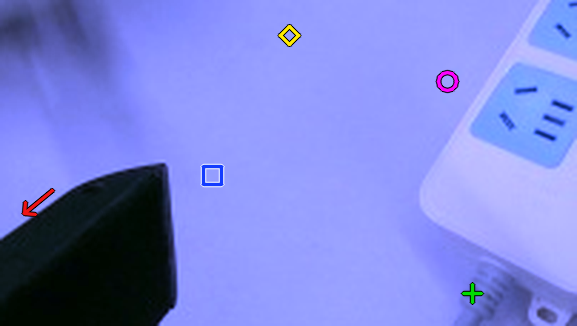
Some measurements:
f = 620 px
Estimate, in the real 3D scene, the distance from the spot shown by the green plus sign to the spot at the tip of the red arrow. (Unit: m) ~0.231 m
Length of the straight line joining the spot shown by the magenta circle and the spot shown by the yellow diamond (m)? Looks like 0.089 m.
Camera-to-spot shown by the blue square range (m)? Maybe 0.289 m.
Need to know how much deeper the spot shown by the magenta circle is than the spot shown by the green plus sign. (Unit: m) My estimate is 0.065 m.
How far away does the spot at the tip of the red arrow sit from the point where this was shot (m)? The spot at the tip of the red arrow sits about 0.330 m away.
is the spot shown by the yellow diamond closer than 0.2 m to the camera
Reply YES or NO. NO
